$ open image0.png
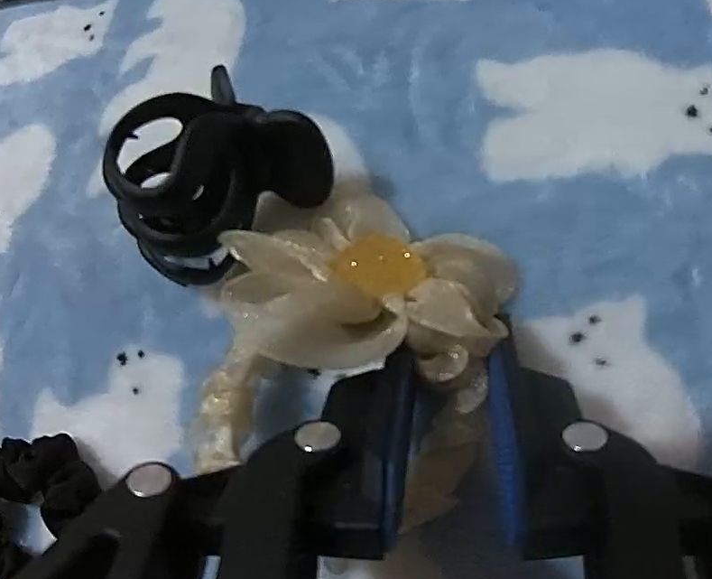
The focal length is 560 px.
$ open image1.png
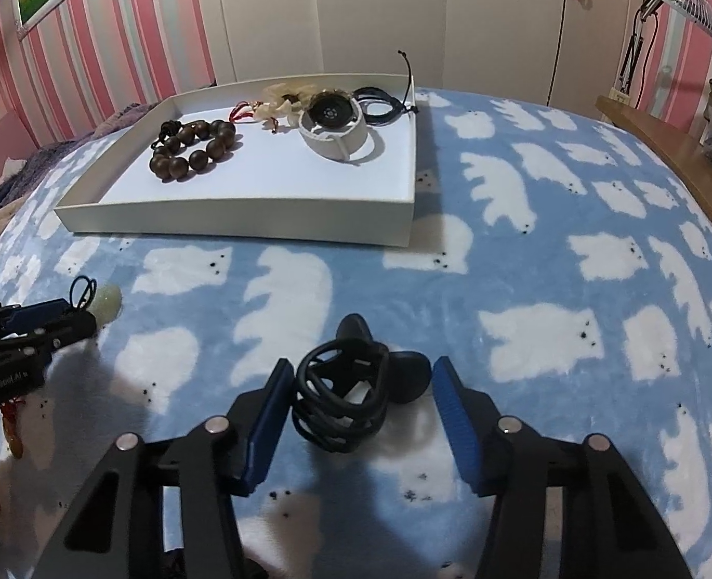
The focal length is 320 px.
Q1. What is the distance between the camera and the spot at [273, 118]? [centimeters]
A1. It's roughly 29.7 cm from the lens.

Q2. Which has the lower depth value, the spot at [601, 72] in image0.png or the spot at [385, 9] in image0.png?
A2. Going with the spot at [601, 72] in image0.png.

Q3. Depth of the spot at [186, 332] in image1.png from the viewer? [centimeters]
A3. Maybe 16.8 cm.

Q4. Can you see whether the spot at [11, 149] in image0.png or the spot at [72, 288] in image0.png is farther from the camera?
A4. That would be the spot at [11, 149] in image0.png.

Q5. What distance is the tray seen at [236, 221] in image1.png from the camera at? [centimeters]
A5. It's 19.7 cm away.

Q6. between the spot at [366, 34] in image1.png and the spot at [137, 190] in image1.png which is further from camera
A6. Looks like the spot at [366, 34] in image1.png.

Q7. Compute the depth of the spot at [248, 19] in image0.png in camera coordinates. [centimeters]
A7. It's about 18.2 cm away.

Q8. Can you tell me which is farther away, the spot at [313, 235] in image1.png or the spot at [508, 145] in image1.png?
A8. That would be the spot at [508, 145] in image1.png.

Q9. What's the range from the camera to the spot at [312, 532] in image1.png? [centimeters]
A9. The depth is 10.7 cm.

